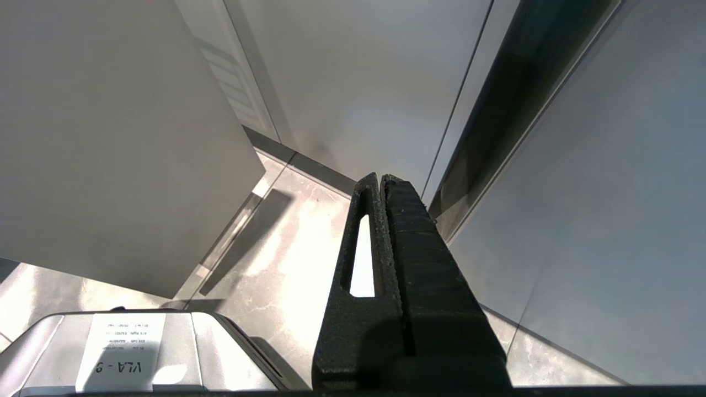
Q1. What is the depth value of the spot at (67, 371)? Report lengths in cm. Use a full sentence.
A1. The spot at (67, 371) has a depth from the camera of 44.9 centimetres.

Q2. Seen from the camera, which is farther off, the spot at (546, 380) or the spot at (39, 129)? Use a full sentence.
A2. Of the spot at (546, 380) and the spot at (39, 129), the one farther from the camera is the spot at (546, 380).

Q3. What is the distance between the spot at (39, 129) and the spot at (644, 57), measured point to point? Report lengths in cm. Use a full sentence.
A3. The 3D distance between the spot at (39, 129) and the spot at (644, 57) comes to 44.6 centimetres.

